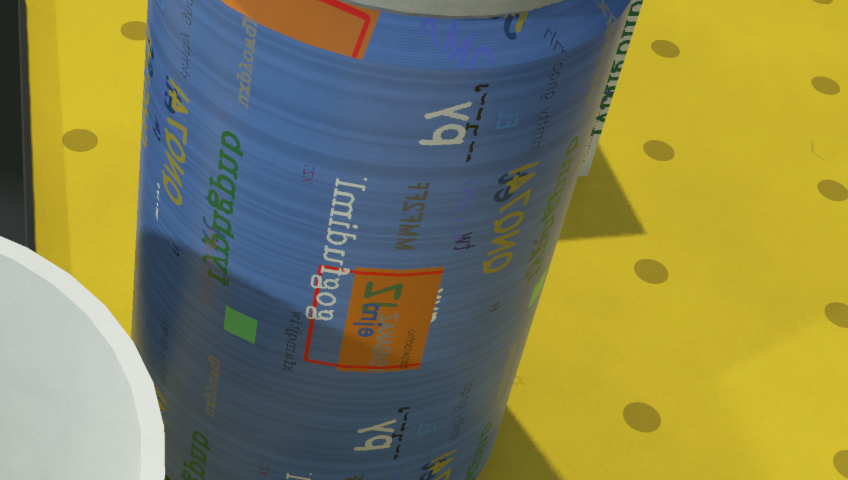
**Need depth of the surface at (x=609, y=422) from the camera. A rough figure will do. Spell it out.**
thirty-three centimetres

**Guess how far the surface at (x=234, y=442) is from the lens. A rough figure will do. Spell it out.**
twenty-eight centimetres

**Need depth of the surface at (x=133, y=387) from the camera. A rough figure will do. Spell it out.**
twenty centimetres

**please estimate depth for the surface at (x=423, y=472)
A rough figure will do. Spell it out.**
twenty-nine centimetres

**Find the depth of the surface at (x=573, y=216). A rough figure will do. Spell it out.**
thirty-eight centimetres

